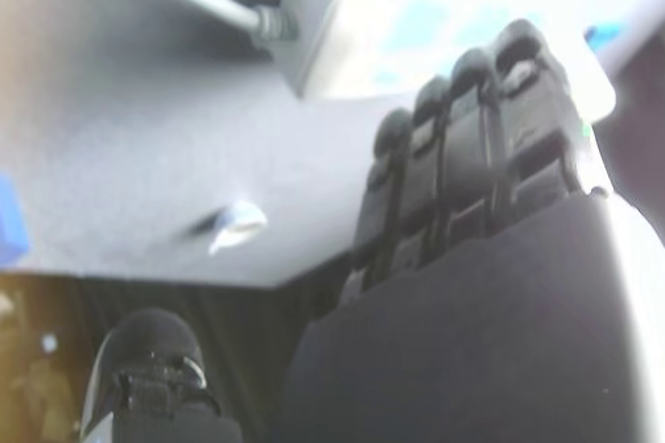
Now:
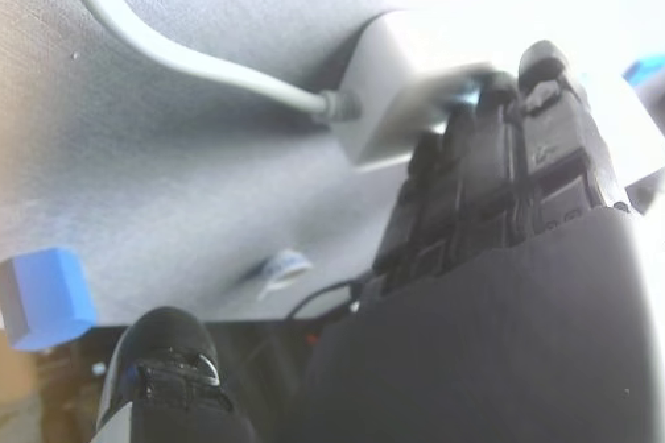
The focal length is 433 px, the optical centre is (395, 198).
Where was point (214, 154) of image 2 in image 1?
[156, 75]
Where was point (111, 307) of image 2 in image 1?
[51, 250]
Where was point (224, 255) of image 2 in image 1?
[174, 200]
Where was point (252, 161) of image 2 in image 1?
[198, 89]
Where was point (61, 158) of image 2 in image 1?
out of view
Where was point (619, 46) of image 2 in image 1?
[574, 8]
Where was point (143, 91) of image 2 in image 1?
out of view
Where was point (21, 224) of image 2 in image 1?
out of view
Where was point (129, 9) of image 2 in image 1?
out of view
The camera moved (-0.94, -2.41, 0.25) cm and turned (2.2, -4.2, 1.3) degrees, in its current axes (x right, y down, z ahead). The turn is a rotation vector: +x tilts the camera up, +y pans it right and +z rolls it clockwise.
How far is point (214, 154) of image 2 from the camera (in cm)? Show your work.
Match in image 1: (156, 75)
Lens distortion: small
Without the rotation = (156, 75) rotated by (-2.2, 4.2, -1.3) degrees = (196, 102)
Disparity in y = 102 − 154 = -52 px
Pixels from centre = 102 − 198 = -96 px
Depth = (focal length × move down − pixels from centre × move ahead) / disparity = (433 × (-2.41) − (-96) × 0.25) / (-52) = (-1043.53 − (-24)) / (-52) = -1019.53 / (-52) = 19.6 cm
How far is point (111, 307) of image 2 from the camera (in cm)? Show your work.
Match in image 1: (51, 250)
Lens distortion: small
Without the rotation = (51, 250) rotated by (-2.2, 4.2, -1.3) degrees = (100, 271)
Disparity in y = 271 − 307 = -36 px
Pixels from centre = 271 − 198 = 73 px
Depth = (focal length × move down − pixels from centre × move ahead) / disparity = (433 × (-2.41) − 73 × 0.25) / (-36) = (-1043.53 − 18.25) / (-36) = -1061.78 / (-36) = 29.5 cm
